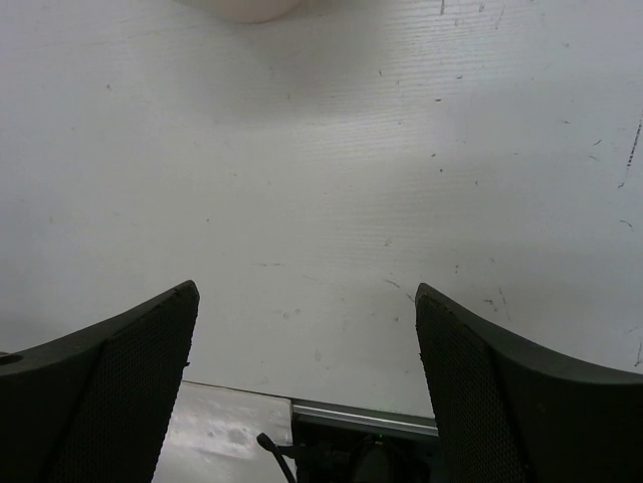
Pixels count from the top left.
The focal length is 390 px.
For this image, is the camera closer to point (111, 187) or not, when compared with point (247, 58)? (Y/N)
N.
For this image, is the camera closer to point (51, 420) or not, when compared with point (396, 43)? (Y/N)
Y.
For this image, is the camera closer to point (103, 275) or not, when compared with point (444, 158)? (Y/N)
N.
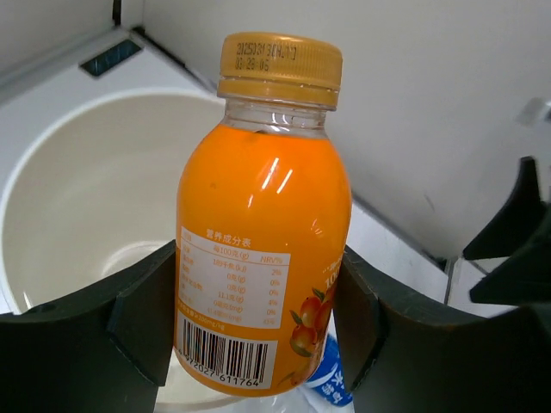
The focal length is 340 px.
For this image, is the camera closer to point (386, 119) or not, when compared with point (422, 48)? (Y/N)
N.
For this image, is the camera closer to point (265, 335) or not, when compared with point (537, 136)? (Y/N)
Y.
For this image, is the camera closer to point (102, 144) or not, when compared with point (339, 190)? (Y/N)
N.
